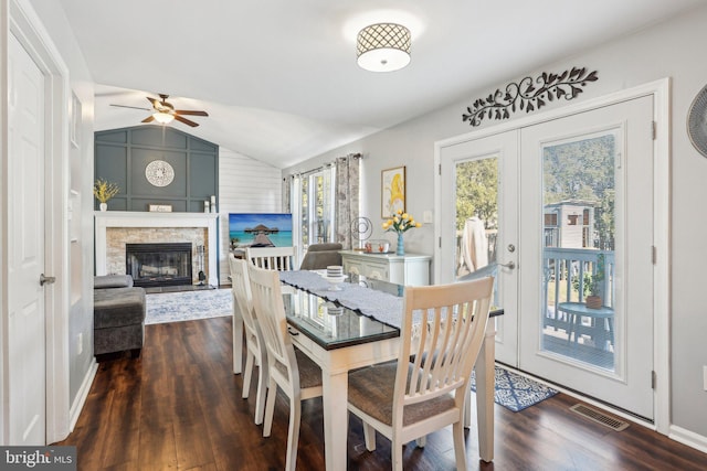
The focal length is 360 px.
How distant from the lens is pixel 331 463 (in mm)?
1496

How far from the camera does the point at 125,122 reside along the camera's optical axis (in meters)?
6.61

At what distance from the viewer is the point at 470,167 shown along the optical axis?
3.35 meters

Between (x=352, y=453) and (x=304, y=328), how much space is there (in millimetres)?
790

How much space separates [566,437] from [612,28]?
7.91 feet

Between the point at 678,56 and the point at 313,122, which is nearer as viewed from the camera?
the point at 678,56

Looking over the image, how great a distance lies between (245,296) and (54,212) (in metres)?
1.11

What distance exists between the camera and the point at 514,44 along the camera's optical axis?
2391 mm

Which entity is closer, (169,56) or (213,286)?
(169,56)

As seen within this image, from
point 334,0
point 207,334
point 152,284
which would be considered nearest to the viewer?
point 334,0

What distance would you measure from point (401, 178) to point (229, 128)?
3.68 metres

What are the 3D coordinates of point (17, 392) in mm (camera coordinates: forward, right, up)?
(1545, -1435, -669)

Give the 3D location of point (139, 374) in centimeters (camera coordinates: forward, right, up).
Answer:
(294, -173, -113)

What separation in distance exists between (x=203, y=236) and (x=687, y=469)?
750 cm

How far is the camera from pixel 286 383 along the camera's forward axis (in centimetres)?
177

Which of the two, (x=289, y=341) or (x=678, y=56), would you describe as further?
(x=678, y=56)

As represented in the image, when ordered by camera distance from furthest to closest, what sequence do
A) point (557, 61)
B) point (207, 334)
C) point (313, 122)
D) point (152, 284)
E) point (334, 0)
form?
point (152, 284), point (313, 122), point (207, 334), point (557, 61), point (334, 0)

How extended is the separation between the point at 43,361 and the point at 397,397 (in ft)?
6.14

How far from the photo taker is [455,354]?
1513mm

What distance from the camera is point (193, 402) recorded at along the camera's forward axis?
247 cm

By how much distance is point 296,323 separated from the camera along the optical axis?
170 cm

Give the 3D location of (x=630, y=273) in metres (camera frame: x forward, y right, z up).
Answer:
(2.26, 1.72, -0.23)

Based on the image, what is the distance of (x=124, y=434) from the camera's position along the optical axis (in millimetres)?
2072
